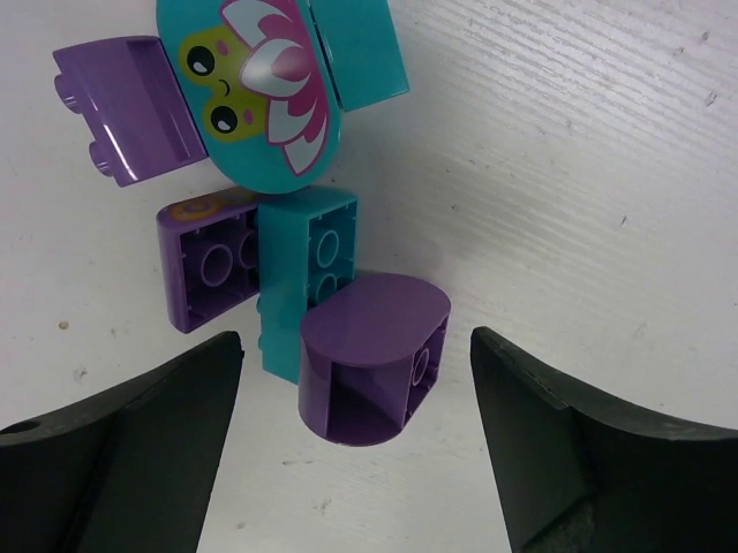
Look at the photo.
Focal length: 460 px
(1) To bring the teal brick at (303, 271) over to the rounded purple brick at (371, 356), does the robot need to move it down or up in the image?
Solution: Down
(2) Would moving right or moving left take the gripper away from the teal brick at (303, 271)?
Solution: Right
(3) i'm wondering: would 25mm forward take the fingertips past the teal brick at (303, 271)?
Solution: Yep
